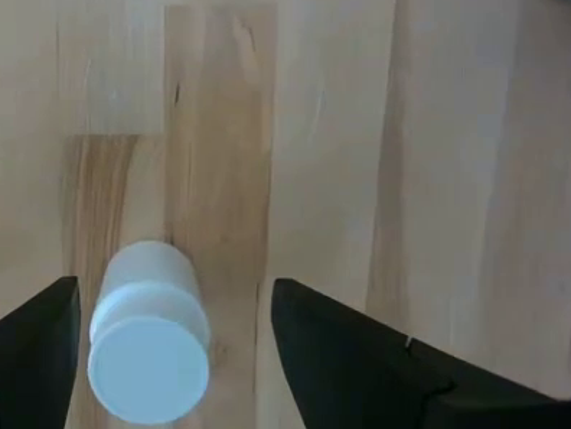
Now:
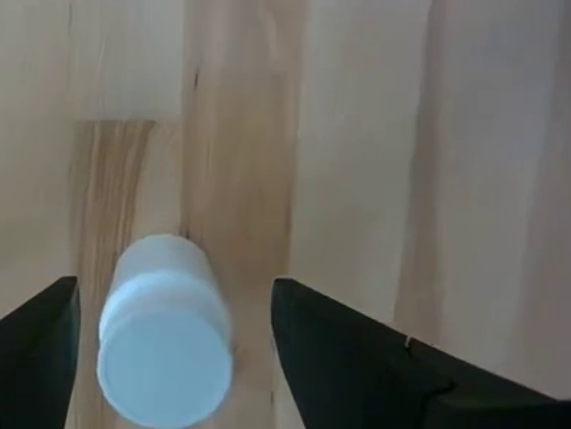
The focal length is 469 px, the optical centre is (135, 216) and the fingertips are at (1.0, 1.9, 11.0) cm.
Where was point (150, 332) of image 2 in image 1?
[136, 337]
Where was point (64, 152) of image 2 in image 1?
[54, 166]
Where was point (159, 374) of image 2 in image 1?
[144, 376]
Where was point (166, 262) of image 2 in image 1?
[152, 267]
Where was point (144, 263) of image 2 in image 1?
[132, 269]
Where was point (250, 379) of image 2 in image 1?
[229, 375]
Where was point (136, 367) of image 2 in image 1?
[123, 370]
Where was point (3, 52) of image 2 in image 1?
out of view
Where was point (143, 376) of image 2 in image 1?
[130, 378]
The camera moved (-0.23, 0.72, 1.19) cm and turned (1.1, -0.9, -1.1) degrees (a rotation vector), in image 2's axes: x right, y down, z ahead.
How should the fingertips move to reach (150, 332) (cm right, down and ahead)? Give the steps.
In image 1: (136, 337)
Lens distortion: small
Without the rotation = (136, 337) rotated by (-1.1, 0.9, 1.1) degrees = (141, 347)
Shift in y = 347 - 332 = 15 px
Pixels from centre = 347 - 216 = 131 px
Depth = (focal length × move down - pixels from centre × move ahead) / shift = (469 × 0.72 - 131 × 1.19) / 15 = (337.68 - 155.89) / 15 = 181.79 / 15 = 12.1 cm
Right of the camera = (x - centre x) × depth / focal length = (150 - 135) × 12.1 / 469 = 0.4 cm
Down from the camera = (y - centre y) × depth / focal length = (332 - 216) × 12.1 / 469 = 3.0 cm
From the fingertips = (right, down, depth) - fingertips = (0.4, 3.0, 12.1) - (1.0, 1.9, 11.0) = (-0.6, 1.1, 1.1) cm
If I closed now, would that point be between the fingertips? maybe
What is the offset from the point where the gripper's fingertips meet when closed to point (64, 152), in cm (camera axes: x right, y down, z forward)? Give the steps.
In image 1: (54, 166)
Lens distortion: small
Without the rotation = (54, 166) rotated by (-1.1, 0.9, 1.1) degrees = (63, 174)
Shift in y = 174 - 152 = 22 px
Pixels from centre = 174 - 216 = -42 px
Depth = (focal length × move down - pixels from centre × move ahead) / shift = (469 × 0.72 - (-42) × 1.19) / 22 = (337.68 - (-49.98)) / 22 = 387.66 / 22 = 17.6 cm
Right of the camera = (x - centre x) × depth / focal length = (64 - 135) × 17.6 / 469 = -2.7 cm
Down from the camera = (y - centre y) × depth / focal length = (152 - 216) × 17.6 / 469 = -2.4 cm
From the fingertips = (right, down, depth) - fingertips = (-2.7, -2.4, 17.6) - (1.0, 1.9, 11.0) = (-3.7, -4.3, 6.6) cm
If I closed now, would that point be between the fingertips? no
